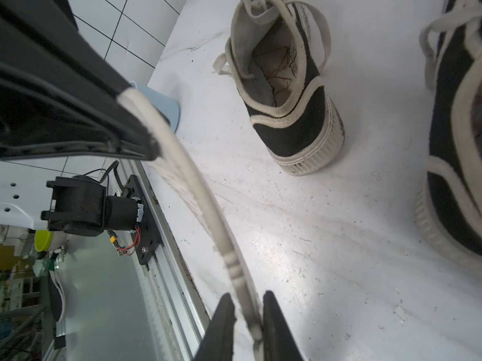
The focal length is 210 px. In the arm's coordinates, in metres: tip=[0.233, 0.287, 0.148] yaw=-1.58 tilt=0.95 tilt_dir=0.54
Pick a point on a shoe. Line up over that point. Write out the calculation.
Shoe: at (271, 66)
Going straight down, the gripper lands at: (328, 279)
Offset right in the picture: about -0.027 m
Offset up in the picture: about 0.214 m
Picture right, in the arm's axes = (cos(yaw), sin(yaw)) = (cos(-1.58), sin(-1.58)) = (-0.009, -1.000)
Picture up, in the arm's axes = (-sin(yaw), cos(yaw)) = (1.000, -0.009)
Move = offset right * picture right + offset up * picture up = -0.027 * (-0.009, -1.000) + 0.214 * (1.000, -0.009) = (0.214, 0.025) m
Target = tip + move = (0.233, 0.287) + (0.214, 0.025) = (0.447, 0.312) m
Distance to move = sqrt(0.214^2 + 0.025^2) = 0.215 m
Lined up before the move (within 0.02 m)? 0.215 >= 0.02, so no
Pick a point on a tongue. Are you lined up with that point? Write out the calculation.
Tongue: at (251, 27)
Going straight down, the gripper lands at: (328, 279)
Offset right in the picture: about -0.026 m
Offset up in the picture: about 0.221 m
Picture right, in the arm's axes = (cos(yaw), sin(yaw)) = (cos(-1.58), sin(-1.58)) = (-0.009, -1.000)
Picture up, in the arm's axes = (-sin(yaw), cos(yaw)) = (1.000, -0.009)
Move = offset right * picture right + offset up * picture up = -0.026 * (-0.009, -1.000) + 0.221 * (1.000, -0.009) = (0.221, 0.024) m
Target = tip + move = (0.233, 0.287) + (0.221, 0.024) = (0.454, 0.311) m
Distance to move = sqrt(0.221^2 + 0.024^2) = 0.222 m
Lined up (within 0.02 m)? 0.222 >= 0.02, so no
